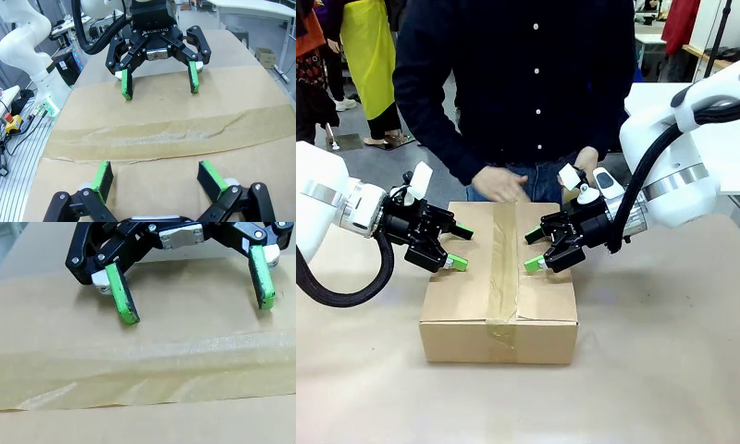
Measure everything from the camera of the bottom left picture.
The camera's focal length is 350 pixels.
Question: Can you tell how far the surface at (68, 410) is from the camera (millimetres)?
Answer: 182 millimeters

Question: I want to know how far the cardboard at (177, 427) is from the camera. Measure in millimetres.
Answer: 168 millimeters

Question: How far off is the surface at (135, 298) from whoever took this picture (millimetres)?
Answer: 252 millimeters

